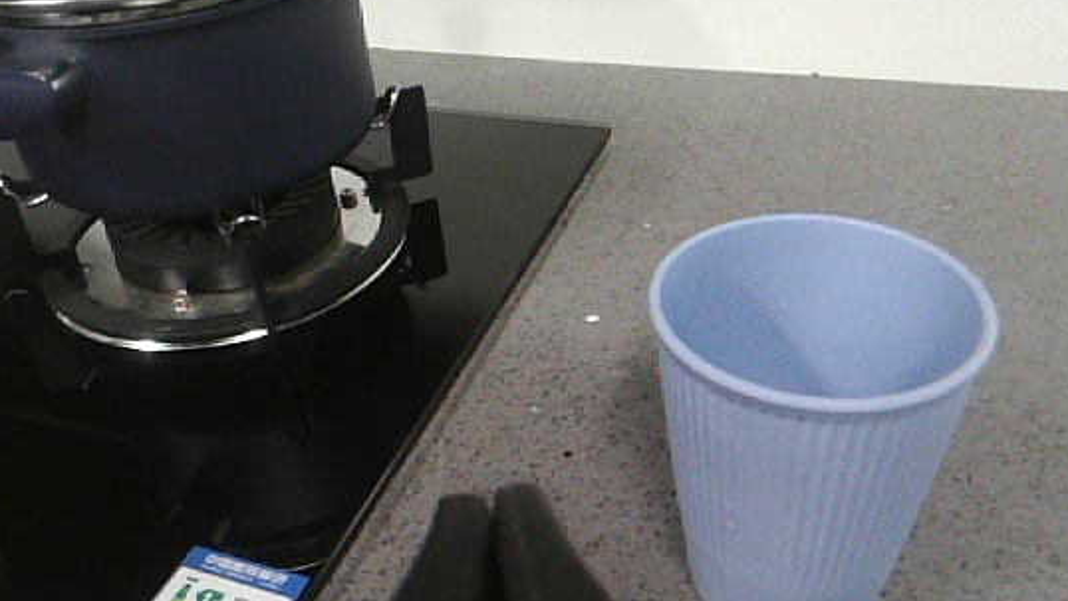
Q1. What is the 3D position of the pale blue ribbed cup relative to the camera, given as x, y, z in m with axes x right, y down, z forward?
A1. (0.099, 0.012, 0.289)

